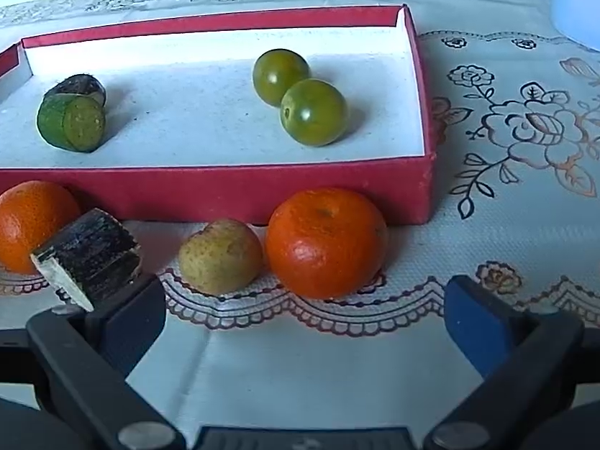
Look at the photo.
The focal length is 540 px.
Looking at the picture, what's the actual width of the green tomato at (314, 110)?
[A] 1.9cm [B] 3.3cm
B
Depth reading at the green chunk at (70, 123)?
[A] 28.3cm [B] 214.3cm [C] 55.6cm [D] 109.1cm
A
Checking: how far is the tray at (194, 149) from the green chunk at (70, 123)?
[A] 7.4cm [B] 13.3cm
A
